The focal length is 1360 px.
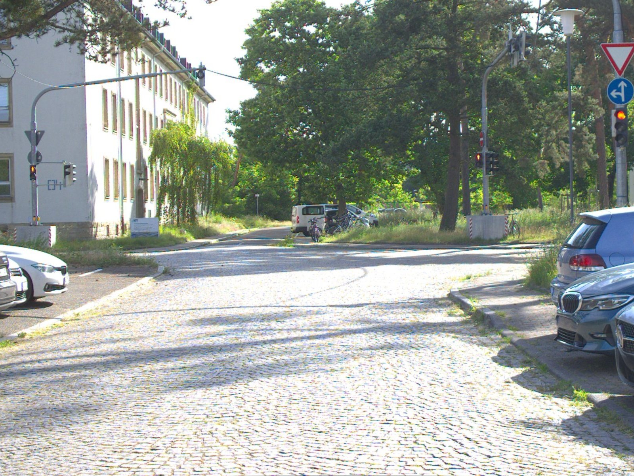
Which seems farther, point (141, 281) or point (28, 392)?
point (141, 281)

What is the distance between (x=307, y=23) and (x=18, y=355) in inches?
2265

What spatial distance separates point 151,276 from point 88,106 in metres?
33.4

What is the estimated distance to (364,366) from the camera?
1304 cm

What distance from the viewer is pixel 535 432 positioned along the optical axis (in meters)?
9.30

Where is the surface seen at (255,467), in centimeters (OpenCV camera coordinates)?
(-35, 132, 788)

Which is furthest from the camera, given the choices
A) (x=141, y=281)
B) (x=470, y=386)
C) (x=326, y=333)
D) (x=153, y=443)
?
(x=141, y=281)

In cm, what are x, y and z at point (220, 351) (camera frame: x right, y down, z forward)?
(-102, 119, 1440)

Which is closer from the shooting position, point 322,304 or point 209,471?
point 209,471

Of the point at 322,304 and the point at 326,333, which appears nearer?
the point at 326,333

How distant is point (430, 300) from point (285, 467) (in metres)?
15.0

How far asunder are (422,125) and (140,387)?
46229 mm

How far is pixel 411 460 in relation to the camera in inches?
323

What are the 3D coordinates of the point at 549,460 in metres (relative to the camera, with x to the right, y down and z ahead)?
(1.41, 1.34, 8.24)

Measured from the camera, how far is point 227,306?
2126cm

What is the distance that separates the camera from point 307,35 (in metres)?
72.1

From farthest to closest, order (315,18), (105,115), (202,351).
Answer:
1. (315,18)
2. (105,115)
3. (202,351)

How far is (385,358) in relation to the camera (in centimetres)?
1346

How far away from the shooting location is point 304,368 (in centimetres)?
1279

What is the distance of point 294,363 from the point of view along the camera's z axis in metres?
13.1

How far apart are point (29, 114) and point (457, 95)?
20.4 m

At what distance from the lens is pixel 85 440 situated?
895 cm

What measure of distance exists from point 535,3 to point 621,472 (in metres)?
44.9
